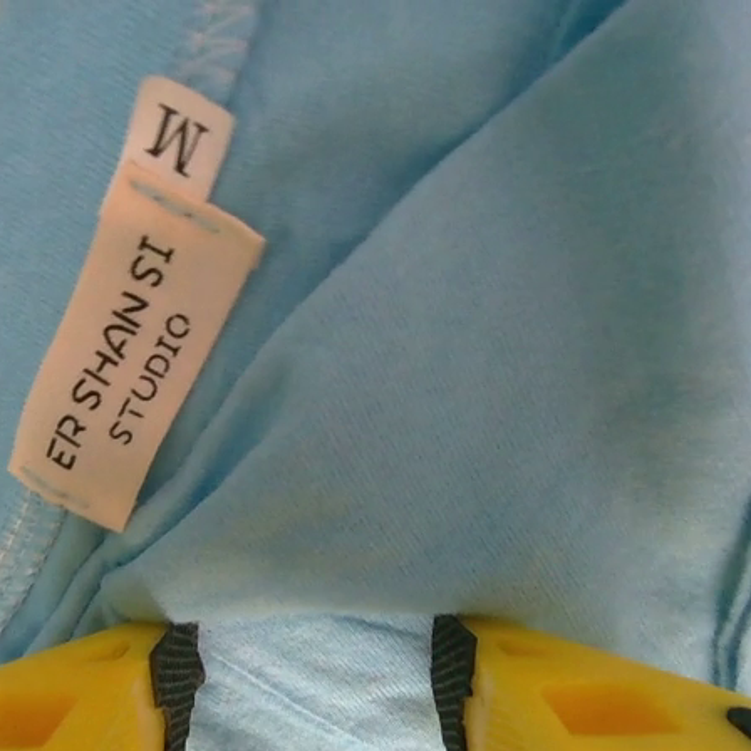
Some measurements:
- width of the white size label in scene: 10 mm
- line length the white size label seen at [175, 134] to the t-shirt seen at [517, 386]: 47 mm
